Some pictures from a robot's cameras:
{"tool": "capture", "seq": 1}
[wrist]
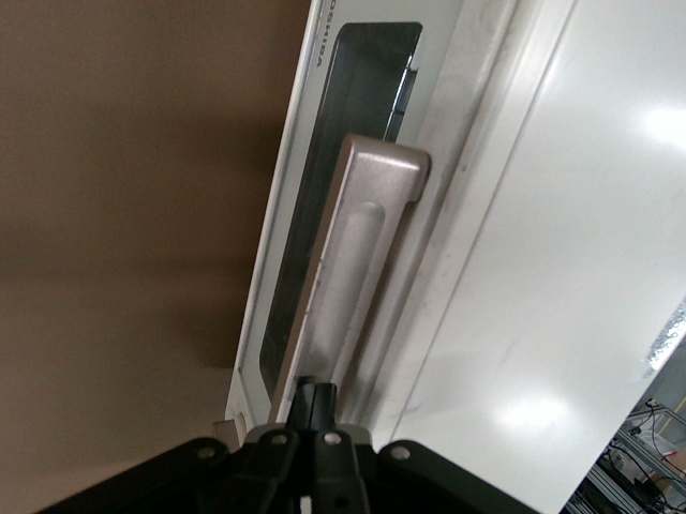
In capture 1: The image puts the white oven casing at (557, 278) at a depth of 16 centimeters.
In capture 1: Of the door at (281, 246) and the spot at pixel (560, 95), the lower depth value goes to the spot at pixel (560, 95).
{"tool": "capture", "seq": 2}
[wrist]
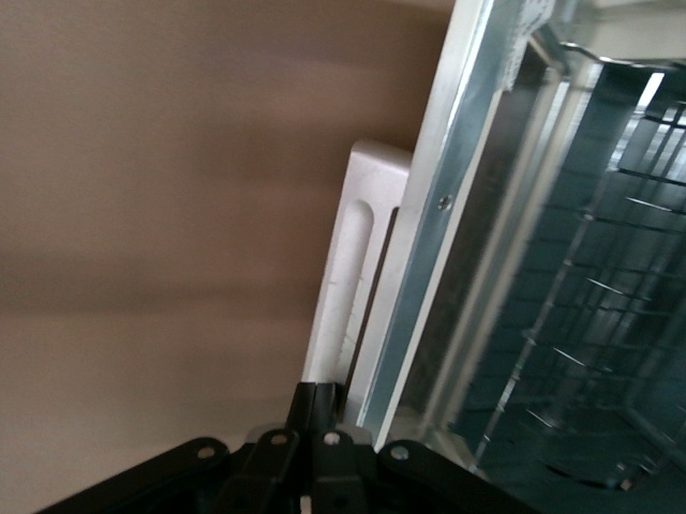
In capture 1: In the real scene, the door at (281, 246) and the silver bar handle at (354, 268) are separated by 13 centimeters, point to point.
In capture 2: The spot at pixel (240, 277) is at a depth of 26 centimeters.
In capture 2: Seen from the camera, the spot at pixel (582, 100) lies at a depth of 21 centimeters.
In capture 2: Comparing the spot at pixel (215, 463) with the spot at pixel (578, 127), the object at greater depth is the spot at pixel (578, 127).
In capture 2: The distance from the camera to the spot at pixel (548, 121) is 23 centimeters.
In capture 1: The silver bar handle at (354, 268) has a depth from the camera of 14 centimeters.
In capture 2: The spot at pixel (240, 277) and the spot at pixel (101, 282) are 8 centimeters apart.
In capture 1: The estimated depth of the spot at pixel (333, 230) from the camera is 13 centimeters.
